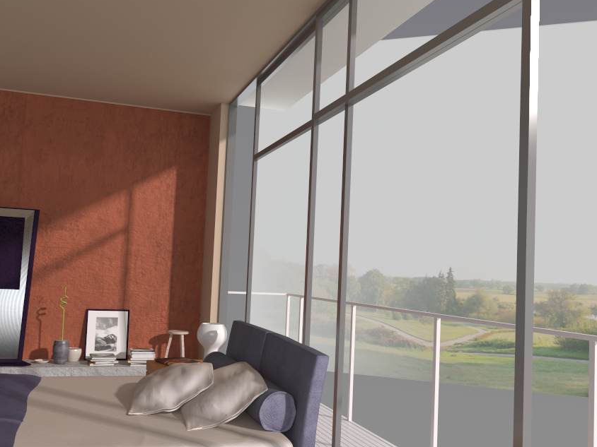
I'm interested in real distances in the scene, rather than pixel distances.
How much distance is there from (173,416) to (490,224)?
67.0ft

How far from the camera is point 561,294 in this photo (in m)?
21.1

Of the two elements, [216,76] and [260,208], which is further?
[260,208]

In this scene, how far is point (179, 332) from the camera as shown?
6.86 m

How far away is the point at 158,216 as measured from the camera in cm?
721

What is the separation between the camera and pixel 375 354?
23.1m

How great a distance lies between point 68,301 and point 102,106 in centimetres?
220

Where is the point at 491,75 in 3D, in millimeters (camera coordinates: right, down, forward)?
(6923, -5313, 22592)

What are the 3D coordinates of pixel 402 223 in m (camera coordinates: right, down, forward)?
(3.83, 0.00, 23.22)

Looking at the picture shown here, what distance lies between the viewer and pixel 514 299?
2163cm

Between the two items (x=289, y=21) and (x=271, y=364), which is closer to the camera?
(x=271, y=364)

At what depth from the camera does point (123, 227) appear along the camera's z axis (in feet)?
23.2

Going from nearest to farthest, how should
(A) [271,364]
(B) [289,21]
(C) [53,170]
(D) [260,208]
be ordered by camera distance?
(A) [271,364], (B) [289,21], (C) [53,170], (D) [260,208]

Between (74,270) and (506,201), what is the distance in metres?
18.1

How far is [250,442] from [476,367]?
67.6 ft

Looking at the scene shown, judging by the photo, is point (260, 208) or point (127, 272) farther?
point (260, 208)

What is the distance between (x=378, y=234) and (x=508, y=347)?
606cm

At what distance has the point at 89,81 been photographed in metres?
6.35

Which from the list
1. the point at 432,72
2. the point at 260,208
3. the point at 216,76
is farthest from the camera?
the point at 260,208

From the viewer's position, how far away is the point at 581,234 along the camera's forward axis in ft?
69.2

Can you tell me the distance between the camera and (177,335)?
720 centimetres

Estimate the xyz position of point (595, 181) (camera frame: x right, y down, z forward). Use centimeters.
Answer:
(993, -139, 2110)

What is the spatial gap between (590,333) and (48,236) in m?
18.9
